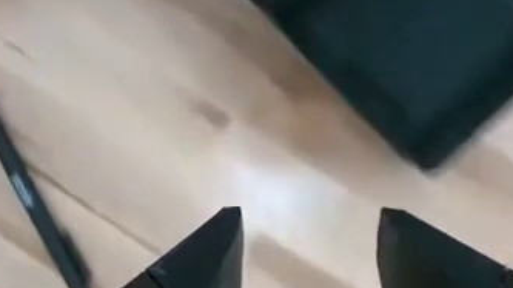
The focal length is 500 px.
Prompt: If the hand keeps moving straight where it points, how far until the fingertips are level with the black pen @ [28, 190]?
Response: 154 mm

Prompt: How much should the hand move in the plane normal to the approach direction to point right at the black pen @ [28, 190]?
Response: Left by 146 mm / down by 64 mm

